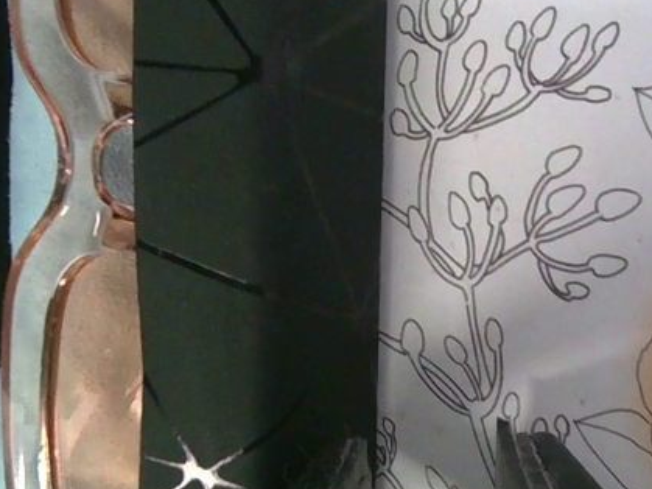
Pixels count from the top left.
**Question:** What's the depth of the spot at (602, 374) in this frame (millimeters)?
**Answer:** 88 millimeters

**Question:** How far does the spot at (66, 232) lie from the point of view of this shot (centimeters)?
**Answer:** 11.3 centimeters

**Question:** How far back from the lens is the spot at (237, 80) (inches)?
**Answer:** 3.3 inches

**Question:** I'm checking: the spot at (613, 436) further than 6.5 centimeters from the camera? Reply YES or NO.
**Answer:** YES

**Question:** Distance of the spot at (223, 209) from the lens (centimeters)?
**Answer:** 8.7 centimeters

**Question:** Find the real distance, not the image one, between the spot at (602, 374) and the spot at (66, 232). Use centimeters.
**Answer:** 8.5 centimeters

